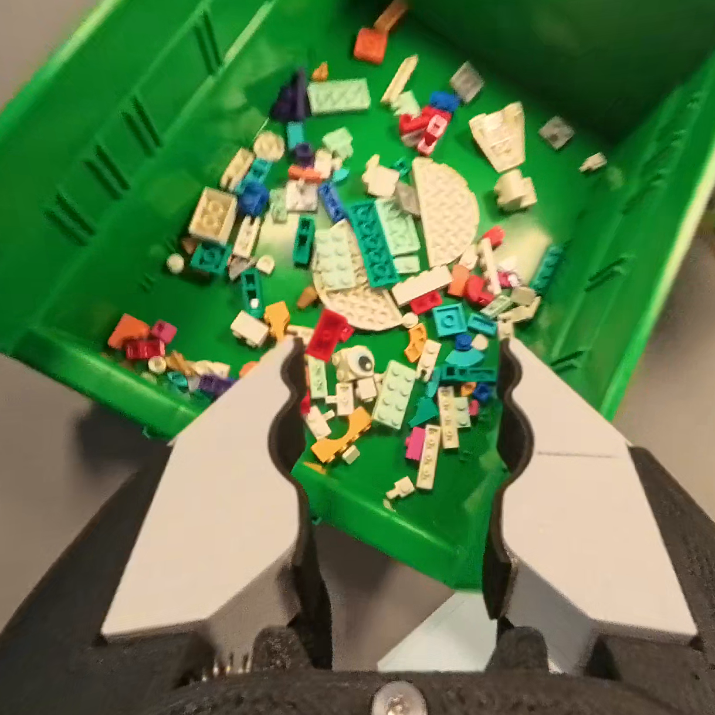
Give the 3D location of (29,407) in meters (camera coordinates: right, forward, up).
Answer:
(-0.153, 0.241, -0.026)

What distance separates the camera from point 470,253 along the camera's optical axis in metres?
0.26

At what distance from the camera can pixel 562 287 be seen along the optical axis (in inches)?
9.54

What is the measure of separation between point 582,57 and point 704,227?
0.13m

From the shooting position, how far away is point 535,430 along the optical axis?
0.09 m

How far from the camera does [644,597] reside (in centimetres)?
5.9

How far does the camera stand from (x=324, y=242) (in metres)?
0.25

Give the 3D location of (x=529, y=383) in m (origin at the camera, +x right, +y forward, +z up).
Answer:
(0.041, 0.106, -0.006)

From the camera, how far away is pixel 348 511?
187mm

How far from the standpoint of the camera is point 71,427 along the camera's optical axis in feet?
0.79

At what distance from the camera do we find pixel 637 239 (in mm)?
191

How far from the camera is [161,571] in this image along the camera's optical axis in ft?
0.23

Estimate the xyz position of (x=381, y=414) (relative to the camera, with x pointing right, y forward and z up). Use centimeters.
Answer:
(1.4, 23.4, -3.0)

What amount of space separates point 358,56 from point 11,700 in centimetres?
31.6
